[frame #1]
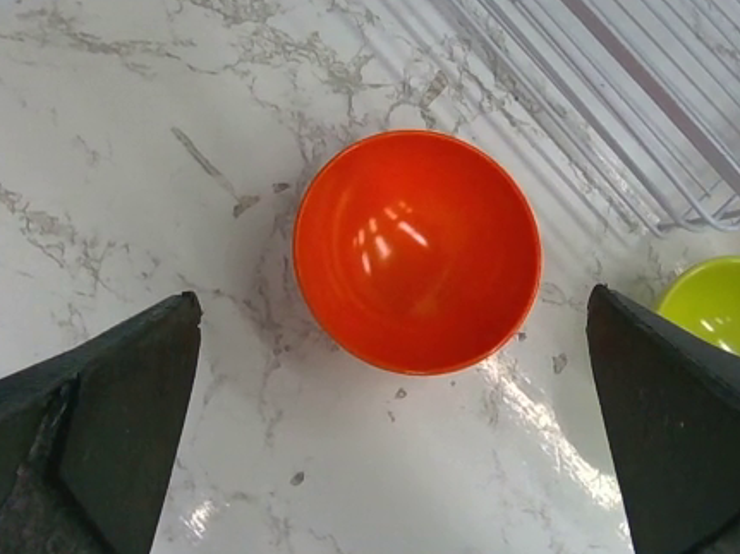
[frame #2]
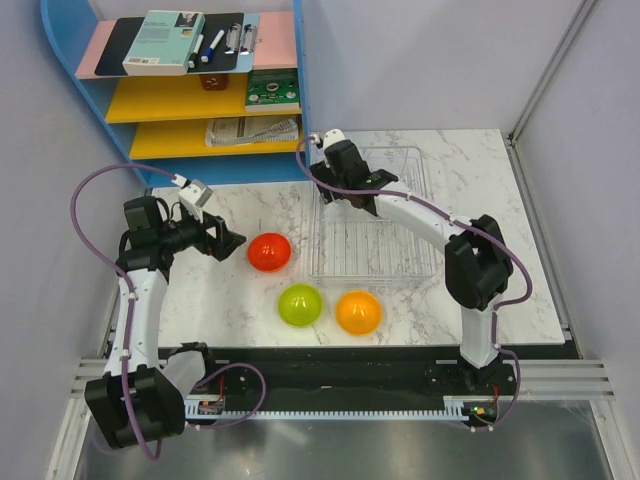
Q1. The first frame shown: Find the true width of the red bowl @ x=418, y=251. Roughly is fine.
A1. 4 in

